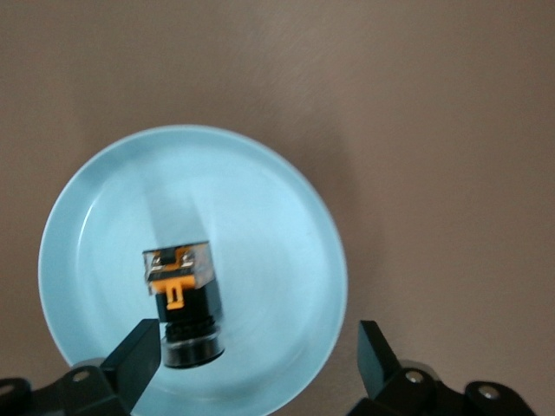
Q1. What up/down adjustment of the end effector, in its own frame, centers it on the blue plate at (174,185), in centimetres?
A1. 7.4 cm up

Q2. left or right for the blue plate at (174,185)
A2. left

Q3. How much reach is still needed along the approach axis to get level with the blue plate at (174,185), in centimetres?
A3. 5.0 cm

